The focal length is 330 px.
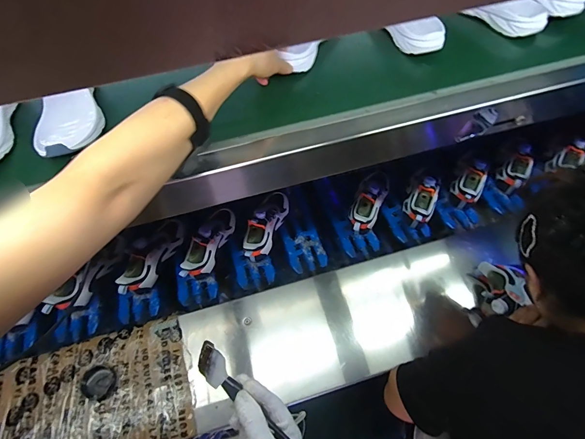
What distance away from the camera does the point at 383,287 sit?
1381 millimetres

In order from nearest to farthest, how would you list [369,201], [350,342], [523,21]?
1. [523,21]
2. [369,201]
3. [350,342]

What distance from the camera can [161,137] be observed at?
1.088 feet

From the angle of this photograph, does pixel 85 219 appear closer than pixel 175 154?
Yes

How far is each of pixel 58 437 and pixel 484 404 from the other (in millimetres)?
770

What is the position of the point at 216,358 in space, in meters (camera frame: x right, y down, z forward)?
(-0.098, 0.178, 0.421)

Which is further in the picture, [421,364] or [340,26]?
[421,364]

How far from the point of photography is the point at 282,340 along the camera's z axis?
124.1 cm

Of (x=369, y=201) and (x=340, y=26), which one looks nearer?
(x=340, y=26)

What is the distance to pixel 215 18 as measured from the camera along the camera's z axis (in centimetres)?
14.9

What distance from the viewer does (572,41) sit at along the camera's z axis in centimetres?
62.9

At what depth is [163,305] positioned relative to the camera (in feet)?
2.706

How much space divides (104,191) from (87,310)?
61.0 cm

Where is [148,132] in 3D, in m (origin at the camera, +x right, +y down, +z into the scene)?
(-0.139, -0.083, 0.318)

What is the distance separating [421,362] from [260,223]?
1.428ft

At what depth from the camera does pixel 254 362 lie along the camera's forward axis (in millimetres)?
1222

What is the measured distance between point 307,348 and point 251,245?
0.654 meters

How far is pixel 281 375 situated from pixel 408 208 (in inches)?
31.41

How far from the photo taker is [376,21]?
175 millimetres

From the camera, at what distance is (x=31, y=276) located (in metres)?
0.247

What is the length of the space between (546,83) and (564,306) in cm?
34.0

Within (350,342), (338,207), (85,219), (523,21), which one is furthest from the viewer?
(350,342)

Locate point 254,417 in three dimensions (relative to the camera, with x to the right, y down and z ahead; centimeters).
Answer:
(-4.3, 22.7, 37.8)
